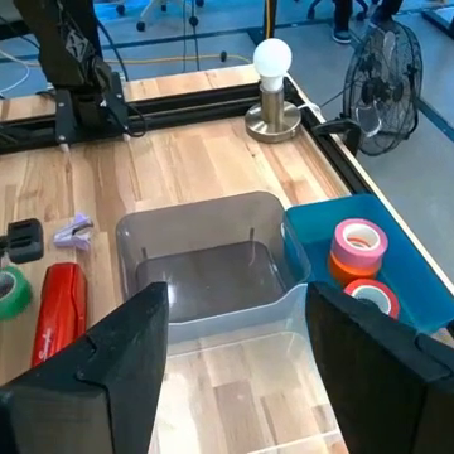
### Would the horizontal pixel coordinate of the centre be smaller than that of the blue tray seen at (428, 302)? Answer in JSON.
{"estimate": "yes"}

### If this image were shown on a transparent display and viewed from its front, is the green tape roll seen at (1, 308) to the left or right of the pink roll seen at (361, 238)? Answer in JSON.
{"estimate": "left"}

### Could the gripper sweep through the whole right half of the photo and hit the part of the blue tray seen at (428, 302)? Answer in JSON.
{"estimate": "yes"}

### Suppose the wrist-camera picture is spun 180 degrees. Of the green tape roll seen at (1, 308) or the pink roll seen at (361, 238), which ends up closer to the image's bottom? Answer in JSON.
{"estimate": "the pink roll"}

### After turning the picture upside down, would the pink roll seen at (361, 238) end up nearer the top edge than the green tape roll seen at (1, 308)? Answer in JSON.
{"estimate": "no"}

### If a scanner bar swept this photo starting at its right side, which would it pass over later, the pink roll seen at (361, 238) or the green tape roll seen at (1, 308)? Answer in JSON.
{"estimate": "the green tape roll"}

